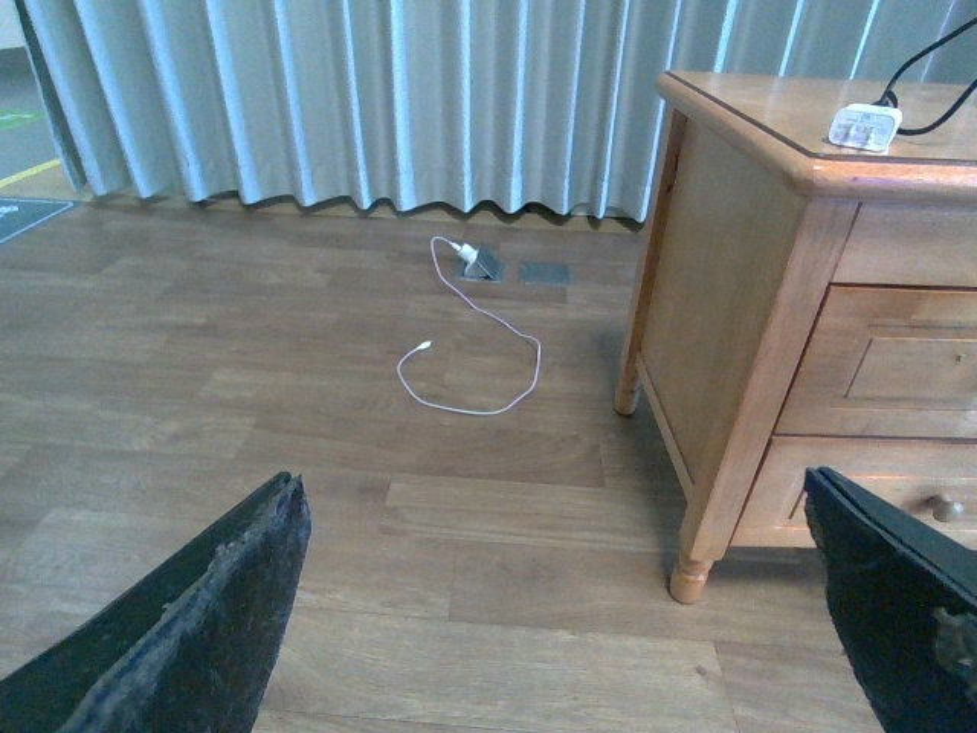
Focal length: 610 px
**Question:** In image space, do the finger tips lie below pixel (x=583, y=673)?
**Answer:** Nope

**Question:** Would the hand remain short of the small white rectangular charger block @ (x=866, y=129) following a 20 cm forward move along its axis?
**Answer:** Yep

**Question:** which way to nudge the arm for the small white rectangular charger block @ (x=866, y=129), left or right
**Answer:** right

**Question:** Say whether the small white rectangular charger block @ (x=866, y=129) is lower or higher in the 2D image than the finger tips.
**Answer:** Higher

